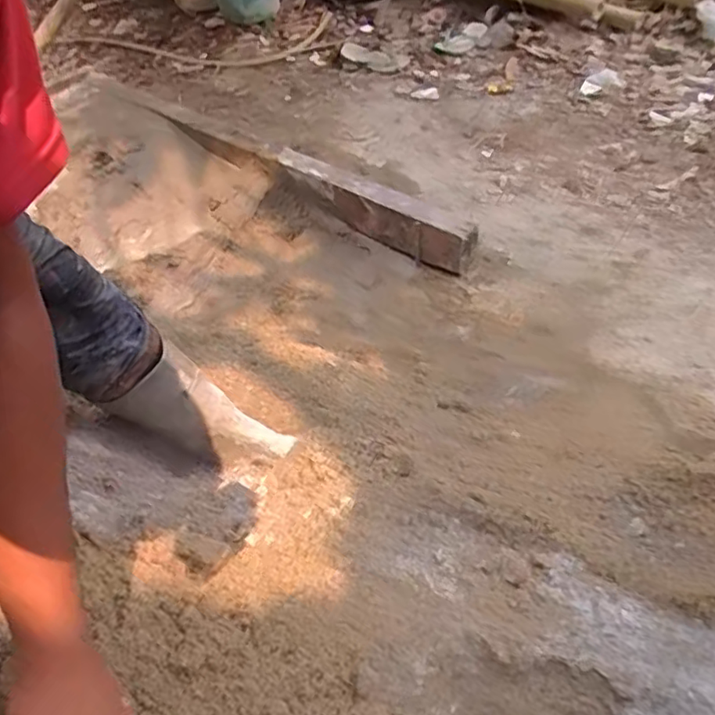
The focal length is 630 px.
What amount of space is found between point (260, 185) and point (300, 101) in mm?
585

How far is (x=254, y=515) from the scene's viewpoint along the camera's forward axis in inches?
30.09

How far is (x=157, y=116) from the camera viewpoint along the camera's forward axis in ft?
6.131

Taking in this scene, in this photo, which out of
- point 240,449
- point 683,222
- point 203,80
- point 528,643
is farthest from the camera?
point 203,80

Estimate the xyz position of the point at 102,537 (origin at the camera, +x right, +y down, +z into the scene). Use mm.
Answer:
(-257, 182, 632)

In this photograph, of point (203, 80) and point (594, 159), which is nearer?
point (594, 159)

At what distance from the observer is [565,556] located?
89.3 centimetres

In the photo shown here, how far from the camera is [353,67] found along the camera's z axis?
2.254 m

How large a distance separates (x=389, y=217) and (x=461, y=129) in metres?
0.666

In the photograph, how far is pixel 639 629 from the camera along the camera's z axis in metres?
0.804

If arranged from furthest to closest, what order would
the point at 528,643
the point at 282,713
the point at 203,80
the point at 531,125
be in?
the point at 203,80
the point at 531,125
the point at 528,643
the point at 282,713

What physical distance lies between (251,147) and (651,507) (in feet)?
4.309

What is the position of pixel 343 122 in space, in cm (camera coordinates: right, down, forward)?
(-4.3, -73.2, 195.3)

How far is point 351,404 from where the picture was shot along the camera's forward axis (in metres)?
1.034

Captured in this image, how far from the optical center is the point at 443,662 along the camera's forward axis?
748 mm

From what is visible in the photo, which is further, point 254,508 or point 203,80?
point 203,80

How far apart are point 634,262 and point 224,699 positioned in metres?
1.248

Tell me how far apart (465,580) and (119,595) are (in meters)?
0.449

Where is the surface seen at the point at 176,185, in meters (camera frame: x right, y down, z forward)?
(-0.492, -0.466, 1.705)

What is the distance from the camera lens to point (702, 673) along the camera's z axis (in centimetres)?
73.0

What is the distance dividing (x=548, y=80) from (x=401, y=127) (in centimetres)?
55.4

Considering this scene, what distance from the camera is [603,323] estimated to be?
131.2 centimetres

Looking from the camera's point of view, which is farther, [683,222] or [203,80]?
[203,80]
